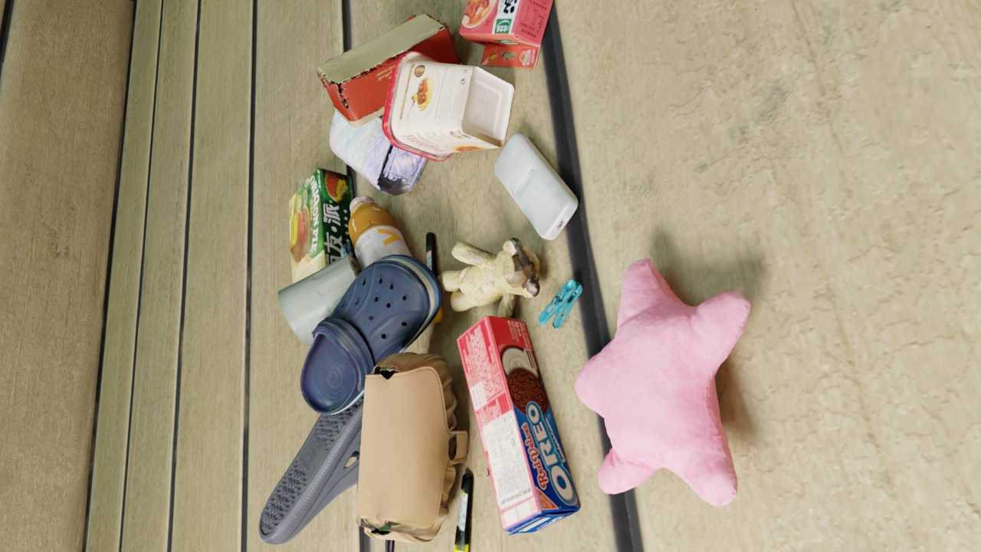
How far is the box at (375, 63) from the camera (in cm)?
89.6
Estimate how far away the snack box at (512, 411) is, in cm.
69.6
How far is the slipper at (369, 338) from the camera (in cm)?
83.2
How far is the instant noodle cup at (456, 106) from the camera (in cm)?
83.0
